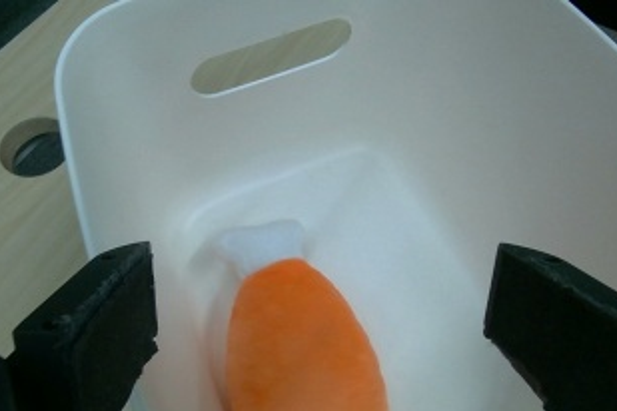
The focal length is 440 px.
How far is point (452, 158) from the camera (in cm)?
25.7
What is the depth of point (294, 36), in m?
0.338
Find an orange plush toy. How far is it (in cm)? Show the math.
Pixel: (302, 370)
Opposite edges: (227, 365), (367, 345)
Size in pixels = sqrt((367 - 227)^2 + (365 - 345)^2) = 141 px
Real size: about 6.8 cm
Distance = focal length * real size / size in pixels = 440 * 6.8 / 141 = 21.2 cm
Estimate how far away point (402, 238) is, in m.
0.278
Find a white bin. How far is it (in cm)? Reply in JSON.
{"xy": [478, 132], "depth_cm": 23.2}
